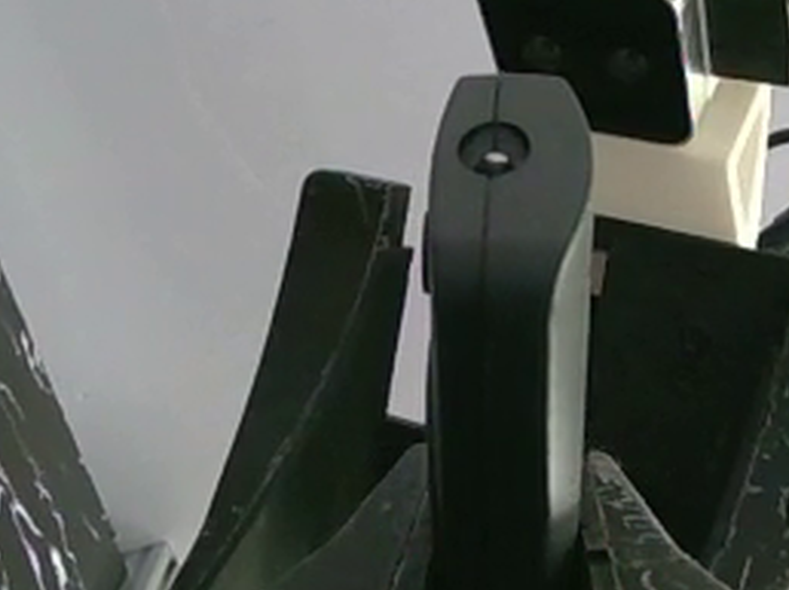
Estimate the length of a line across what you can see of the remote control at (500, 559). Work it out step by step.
Physical span ≈ 1.2 cm
Endpoints: (435, 559), (570, 559)
Apparent span = 570 - 435 = 135 px
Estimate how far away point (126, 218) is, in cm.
76.5
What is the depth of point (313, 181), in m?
0.248
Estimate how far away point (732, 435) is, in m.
0.222
